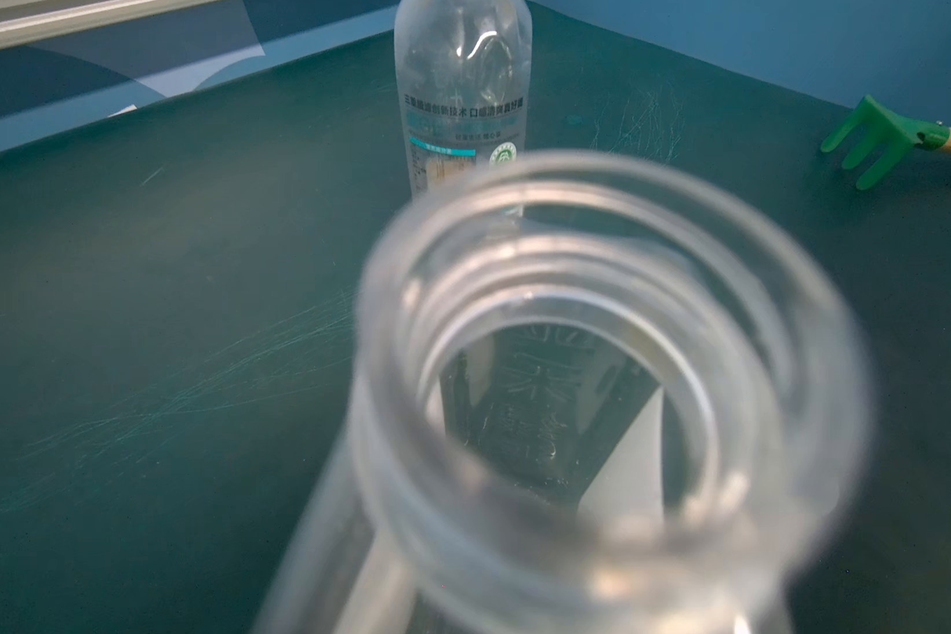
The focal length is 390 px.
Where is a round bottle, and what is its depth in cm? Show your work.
Location: (461, 77)
Opposite edges: (395, 76), (530, 76)
Size in pixels = 530 - 395 = 135 px
Real size ≈ 5.6 cm
Depth = focal length · real size / size in pixels = 390 · 5.6 / 135 = 16.2 cm
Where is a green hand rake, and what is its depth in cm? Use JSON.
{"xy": [884, 137], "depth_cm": 30.2}
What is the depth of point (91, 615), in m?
0.144
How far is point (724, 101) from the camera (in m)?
0.392
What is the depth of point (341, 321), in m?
0.222
